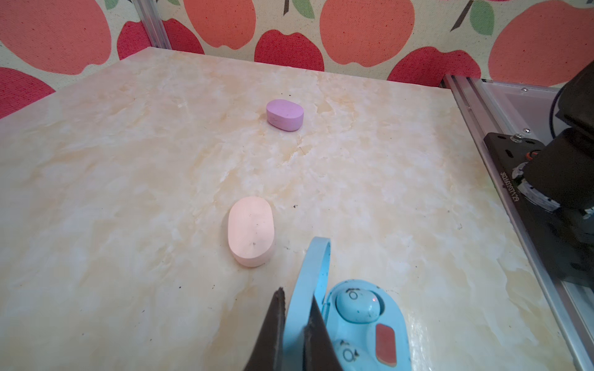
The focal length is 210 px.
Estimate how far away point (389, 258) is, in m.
0.192
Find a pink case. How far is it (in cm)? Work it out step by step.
Position in the image: (283, 111)
Opposite edges: (266, 109), (302, 120)
Size in pixels = √((302 − 266)² + (120 − 109)²) = 38 px
Real size ≈ 5.6 cm
Distance = focal length × real size ÷ size in pixels = 210 × 5.6 ÷ 38 = 30.9 cm
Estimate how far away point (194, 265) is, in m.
0.185
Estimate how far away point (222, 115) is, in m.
0.336
